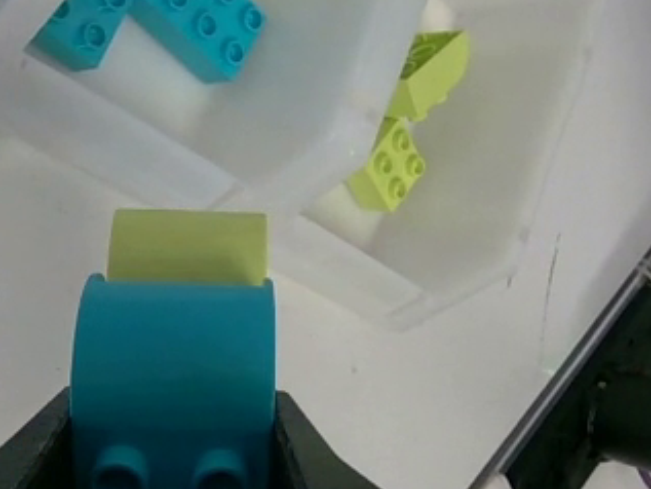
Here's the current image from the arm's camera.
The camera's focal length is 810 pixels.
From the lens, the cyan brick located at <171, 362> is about 11.8 centimeters away.
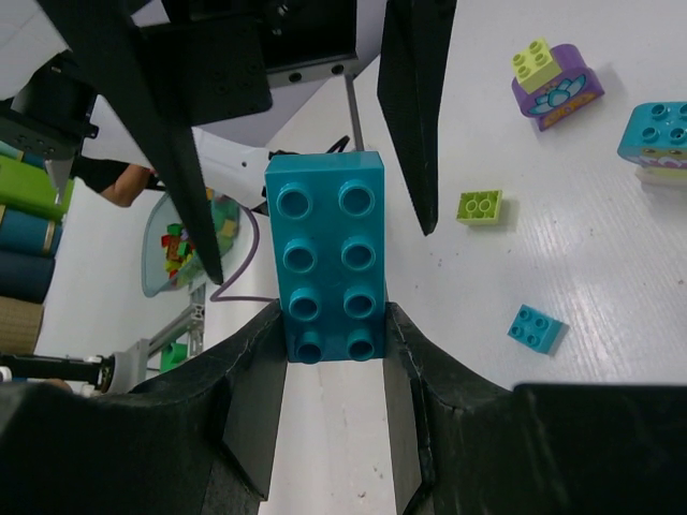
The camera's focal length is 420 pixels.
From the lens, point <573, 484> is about 2.9 centimeters away.
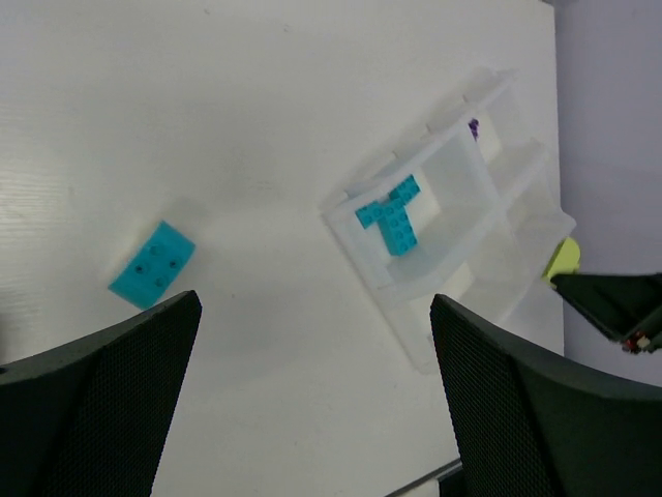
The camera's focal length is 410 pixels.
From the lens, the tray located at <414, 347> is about 48.5 centimeters away.
